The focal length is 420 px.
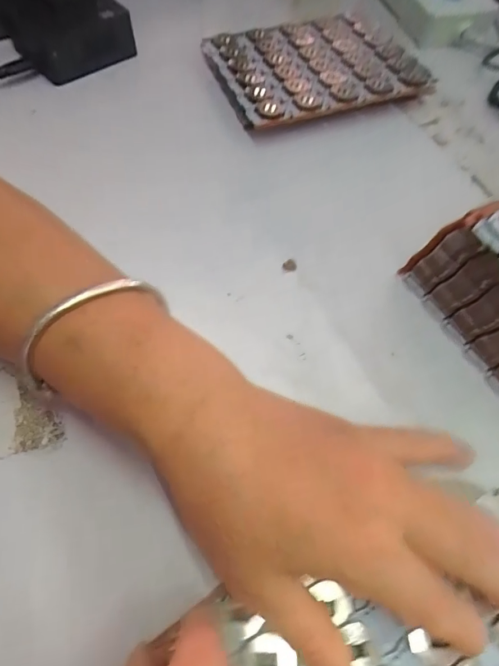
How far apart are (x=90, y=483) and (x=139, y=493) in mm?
23

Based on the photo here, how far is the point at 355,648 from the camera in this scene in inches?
6.71

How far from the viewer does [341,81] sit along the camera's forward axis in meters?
0.33

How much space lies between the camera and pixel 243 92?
0.31m

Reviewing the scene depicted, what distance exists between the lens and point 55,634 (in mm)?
176

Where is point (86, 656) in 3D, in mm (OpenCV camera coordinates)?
(-66, 131, 172)

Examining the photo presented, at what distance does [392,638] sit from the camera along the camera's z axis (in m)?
0.17

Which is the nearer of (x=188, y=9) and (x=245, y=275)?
(x=245, y=275)

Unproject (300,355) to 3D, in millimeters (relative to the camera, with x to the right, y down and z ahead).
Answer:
(29, 12, 236)

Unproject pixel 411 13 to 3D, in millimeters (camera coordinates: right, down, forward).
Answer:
(139, -274, 364)

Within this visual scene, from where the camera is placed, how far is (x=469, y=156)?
31.6cm

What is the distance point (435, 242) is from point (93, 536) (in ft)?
0.74

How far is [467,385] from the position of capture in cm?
23.1

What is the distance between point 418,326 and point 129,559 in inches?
7.63

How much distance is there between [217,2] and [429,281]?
0.39 meters

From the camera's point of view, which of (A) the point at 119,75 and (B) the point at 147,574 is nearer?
(B) the point at 147,574

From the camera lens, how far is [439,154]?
0.32 metres

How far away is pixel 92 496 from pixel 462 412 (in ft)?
0.62

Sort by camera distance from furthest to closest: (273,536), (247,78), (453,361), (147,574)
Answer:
(247,78)
(453,361)
(147,574)
(273,536)

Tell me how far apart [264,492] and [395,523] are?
48 mm

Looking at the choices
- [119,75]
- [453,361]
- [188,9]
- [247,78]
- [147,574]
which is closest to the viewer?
[147,574]

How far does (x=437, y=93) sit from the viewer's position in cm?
33.8

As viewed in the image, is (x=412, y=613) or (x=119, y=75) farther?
(x=119, y=75)
